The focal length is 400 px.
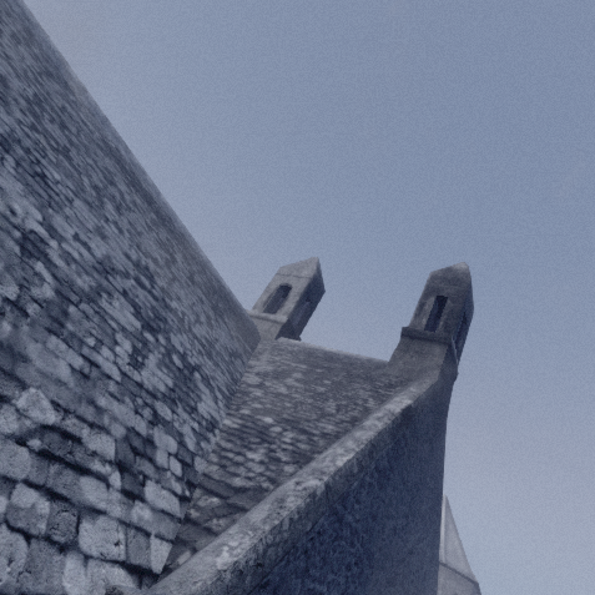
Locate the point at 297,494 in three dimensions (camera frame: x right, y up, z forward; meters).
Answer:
(0.02, -2.11, 4.32)

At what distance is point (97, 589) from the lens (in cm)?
290

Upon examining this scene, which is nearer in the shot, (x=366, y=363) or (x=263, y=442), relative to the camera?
(x=263, y=442)

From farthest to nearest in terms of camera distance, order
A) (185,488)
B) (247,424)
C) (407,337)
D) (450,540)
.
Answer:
(450,540) → (407,337) → (247,424) → (185,488)

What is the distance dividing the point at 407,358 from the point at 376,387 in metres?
1.70

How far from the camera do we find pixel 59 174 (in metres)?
5.37

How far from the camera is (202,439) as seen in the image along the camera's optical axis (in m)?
5.57

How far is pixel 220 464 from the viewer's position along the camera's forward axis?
5319 millimetres

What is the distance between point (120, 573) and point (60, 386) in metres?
1.52

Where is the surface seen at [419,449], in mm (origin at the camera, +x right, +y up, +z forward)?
(2671, -3284, 8444)

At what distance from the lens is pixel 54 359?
143 inches

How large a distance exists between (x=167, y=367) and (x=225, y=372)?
2368 millimetres

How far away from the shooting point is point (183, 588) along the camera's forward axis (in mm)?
3062

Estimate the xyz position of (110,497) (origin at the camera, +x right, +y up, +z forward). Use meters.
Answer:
(-1.51, -1.63, 3.45)

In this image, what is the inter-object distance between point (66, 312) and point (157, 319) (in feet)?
6.55

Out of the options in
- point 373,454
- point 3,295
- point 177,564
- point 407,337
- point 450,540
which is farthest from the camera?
point 450,540

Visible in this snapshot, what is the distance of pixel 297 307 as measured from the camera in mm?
14173

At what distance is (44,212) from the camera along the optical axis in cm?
460

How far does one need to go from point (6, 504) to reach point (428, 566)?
10.8 metres

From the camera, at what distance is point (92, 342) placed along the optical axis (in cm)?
427

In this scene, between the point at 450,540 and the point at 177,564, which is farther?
the point at 450,540

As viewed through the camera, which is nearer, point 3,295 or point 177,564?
point 3,295

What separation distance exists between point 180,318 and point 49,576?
4.60m
